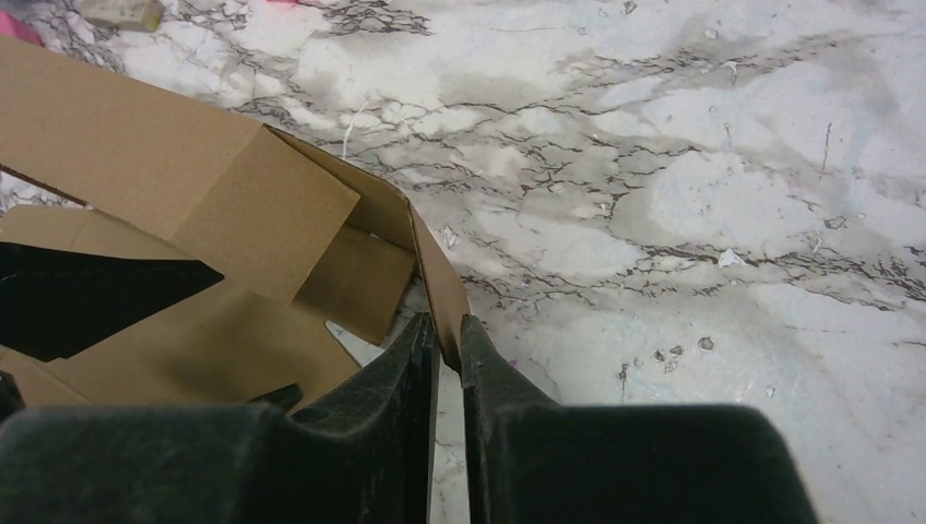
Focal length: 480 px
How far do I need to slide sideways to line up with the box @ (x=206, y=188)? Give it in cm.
Left 7.3 cm
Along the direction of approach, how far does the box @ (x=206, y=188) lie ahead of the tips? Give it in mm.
28 mm
